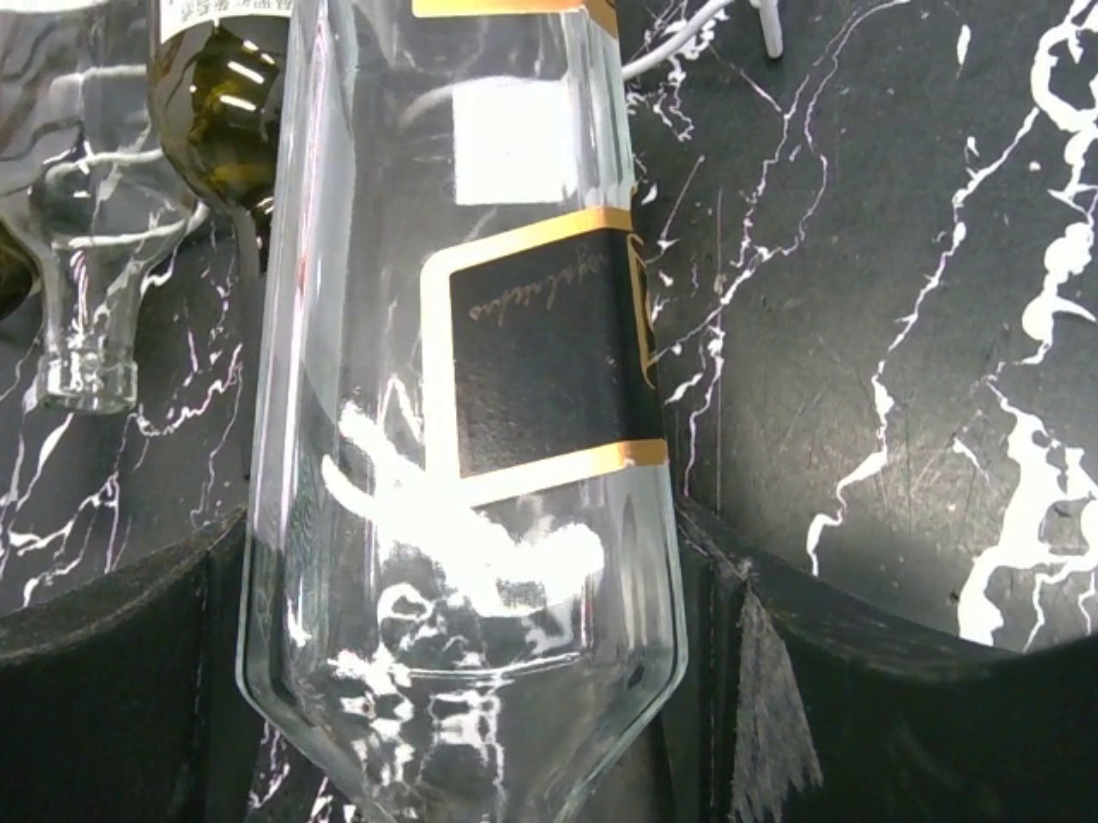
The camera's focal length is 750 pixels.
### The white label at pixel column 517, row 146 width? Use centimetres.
Looks like 2.0 cm.

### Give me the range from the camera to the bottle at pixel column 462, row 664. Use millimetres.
The depth is 102 mm.

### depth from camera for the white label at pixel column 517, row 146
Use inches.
4.8 in from the camera.

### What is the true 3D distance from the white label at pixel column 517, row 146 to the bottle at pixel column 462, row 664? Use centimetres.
I get 8.2 cm.

